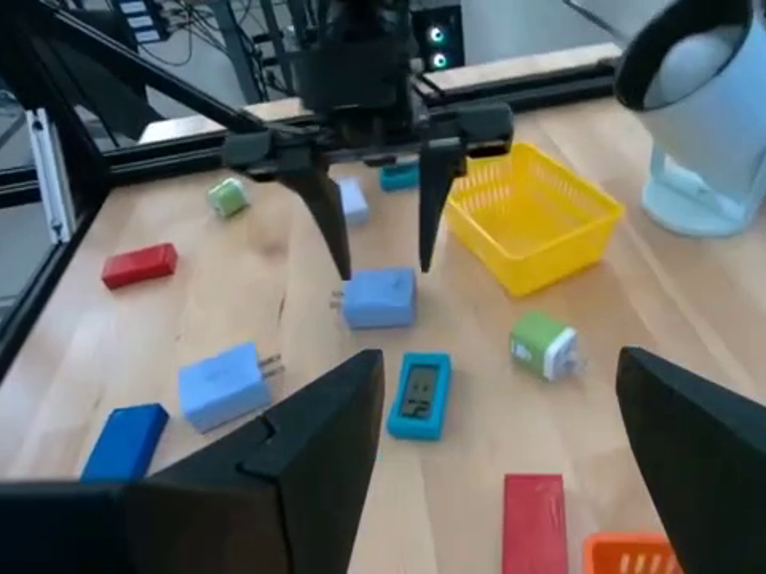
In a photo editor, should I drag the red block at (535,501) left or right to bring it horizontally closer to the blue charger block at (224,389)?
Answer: Left.
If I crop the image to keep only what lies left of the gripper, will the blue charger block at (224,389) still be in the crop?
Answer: Yes.
